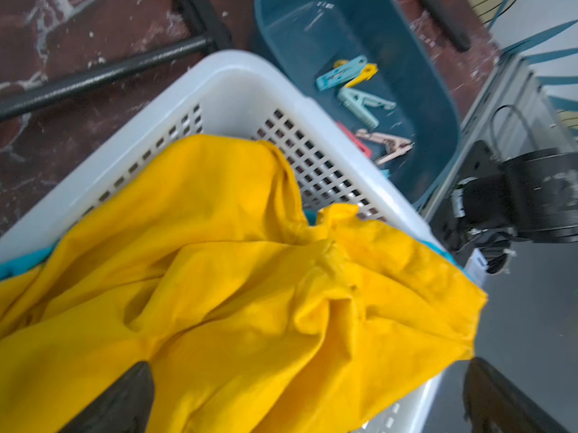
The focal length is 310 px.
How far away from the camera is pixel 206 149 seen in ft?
0.669

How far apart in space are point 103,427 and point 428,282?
20.6cm

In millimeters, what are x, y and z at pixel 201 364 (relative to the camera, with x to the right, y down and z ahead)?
(-41, 66, 160)

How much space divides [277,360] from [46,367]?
0.299 ft

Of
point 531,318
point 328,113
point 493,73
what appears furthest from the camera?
point 493,73

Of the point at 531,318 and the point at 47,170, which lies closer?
the point at 47,170

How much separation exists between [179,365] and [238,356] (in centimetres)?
3.1

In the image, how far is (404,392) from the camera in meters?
0.207

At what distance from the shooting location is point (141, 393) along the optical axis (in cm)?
9.4

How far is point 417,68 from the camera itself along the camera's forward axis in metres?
0.341

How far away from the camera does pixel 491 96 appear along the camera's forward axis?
18.61 inches

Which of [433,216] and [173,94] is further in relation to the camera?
[433,216]

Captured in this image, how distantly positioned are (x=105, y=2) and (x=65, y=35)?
0.144 feet

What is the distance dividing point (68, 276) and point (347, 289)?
0.456ft

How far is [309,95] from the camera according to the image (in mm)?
337

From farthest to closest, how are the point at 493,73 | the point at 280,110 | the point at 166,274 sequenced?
the point at 493,73 > the point at 280,110 > the point at 166,274

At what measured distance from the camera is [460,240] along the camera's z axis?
0.392 metres

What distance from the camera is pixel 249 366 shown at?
0.502ft

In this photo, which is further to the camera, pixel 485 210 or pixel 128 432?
pixel 485 210

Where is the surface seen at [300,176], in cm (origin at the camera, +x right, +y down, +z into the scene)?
(1.0, -3.2, 26.2)

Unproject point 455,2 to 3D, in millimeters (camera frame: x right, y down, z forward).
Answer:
(265, -318, 461)

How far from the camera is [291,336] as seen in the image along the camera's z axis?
0.539 feet

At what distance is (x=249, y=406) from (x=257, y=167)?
13.7cm
